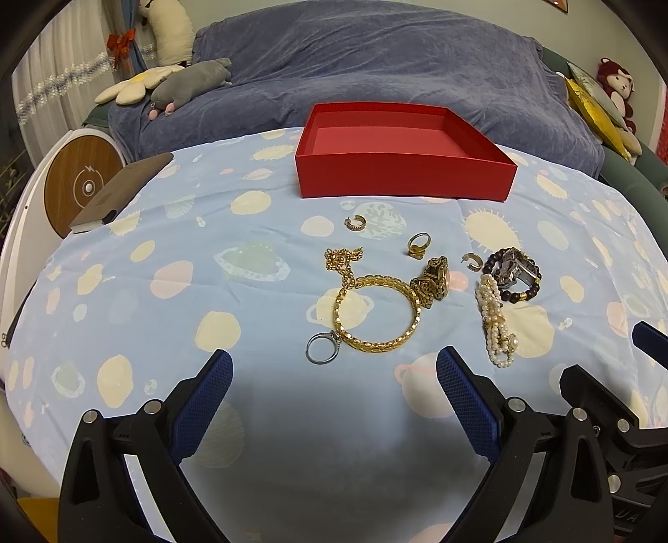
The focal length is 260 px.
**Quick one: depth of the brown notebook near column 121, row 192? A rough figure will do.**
307 mm

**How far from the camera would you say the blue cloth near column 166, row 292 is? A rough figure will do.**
190 mm

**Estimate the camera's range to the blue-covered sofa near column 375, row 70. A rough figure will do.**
841 mm

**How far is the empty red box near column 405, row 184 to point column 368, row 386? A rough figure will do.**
196 mm

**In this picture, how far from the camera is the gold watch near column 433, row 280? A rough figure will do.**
177 mm

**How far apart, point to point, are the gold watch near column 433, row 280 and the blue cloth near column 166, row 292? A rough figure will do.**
218 mm

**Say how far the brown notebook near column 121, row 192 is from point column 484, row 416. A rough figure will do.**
514 mm

